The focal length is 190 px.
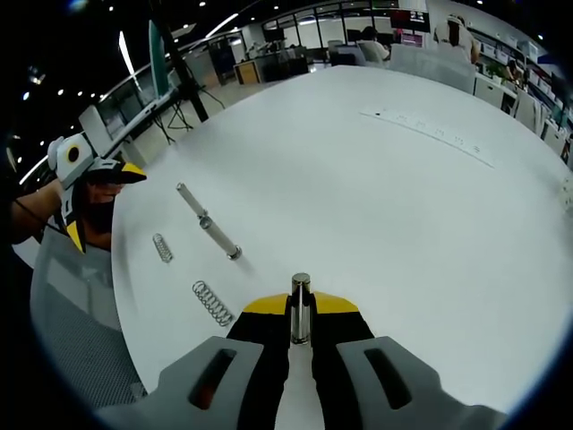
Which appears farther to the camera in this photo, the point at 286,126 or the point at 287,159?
the point at 286,126

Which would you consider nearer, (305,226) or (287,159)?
(305,226)

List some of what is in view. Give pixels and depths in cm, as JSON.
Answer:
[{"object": "short upright steel pin", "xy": [301, 291], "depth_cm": 10.9}]

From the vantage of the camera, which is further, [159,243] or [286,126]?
[286,126]

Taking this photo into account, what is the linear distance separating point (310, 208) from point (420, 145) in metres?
0.219

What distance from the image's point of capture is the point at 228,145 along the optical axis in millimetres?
364

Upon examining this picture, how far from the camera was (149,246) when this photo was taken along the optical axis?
0.228 m

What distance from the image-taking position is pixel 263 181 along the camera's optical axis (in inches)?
10.20

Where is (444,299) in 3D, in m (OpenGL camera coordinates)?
(0.132, -0.077, -0.113)

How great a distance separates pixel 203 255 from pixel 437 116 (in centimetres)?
53.2

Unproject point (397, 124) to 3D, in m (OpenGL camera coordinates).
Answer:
(0.201, 0.169, -0.300)

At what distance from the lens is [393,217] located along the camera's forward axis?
0.180m

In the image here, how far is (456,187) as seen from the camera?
0.181m

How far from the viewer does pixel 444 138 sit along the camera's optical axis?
0.251 meters

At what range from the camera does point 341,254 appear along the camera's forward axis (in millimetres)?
168

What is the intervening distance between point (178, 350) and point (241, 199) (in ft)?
0.670

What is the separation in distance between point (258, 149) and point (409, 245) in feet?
0.922

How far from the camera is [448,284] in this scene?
0.120 metres
